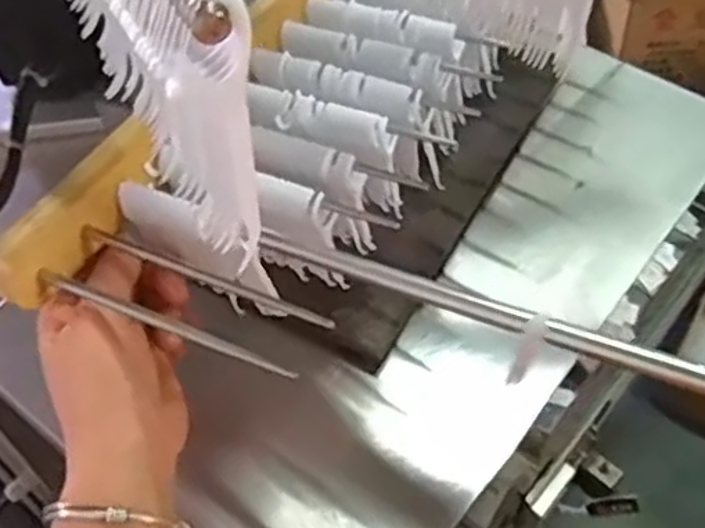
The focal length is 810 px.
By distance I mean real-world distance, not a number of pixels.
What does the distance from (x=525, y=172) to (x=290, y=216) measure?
0.774 ft

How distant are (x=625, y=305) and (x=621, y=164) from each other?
0.69 metres

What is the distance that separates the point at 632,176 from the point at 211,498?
345 mm

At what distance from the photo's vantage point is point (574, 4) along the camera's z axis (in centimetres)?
21.6

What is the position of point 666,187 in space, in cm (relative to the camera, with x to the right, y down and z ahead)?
(21.7, -5.2, 54.5)

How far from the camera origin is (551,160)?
555 millimetres

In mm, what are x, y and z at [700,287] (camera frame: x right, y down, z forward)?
(622, 42, 1420)

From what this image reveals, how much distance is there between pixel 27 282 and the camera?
1.177ft

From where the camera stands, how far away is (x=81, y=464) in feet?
1.15

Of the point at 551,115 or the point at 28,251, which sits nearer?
the point at 28,251

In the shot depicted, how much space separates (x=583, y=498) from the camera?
142.4 centimetres

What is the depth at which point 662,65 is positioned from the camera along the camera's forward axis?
171.9cm

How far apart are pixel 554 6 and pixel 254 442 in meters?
0.29

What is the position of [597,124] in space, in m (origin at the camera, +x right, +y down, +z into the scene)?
(0.179, -0.102, 0.578)

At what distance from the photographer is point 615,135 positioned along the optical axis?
1.877 ft

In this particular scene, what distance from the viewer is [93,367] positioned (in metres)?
0.35

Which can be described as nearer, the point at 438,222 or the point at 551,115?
the point at 438,222

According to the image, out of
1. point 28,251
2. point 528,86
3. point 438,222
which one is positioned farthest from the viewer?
point 528,86

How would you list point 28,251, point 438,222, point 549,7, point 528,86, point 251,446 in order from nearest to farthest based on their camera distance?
1. point 549,7
2. point 28,251
3. point 251,446
4. point 438,222
5. point 528,86

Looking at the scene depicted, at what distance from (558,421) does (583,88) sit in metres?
0.73

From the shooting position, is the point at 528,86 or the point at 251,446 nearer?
the point at 251,446

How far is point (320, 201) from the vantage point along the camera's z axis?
0.36 metres

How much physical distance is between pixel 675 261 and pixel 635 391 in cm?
36.9
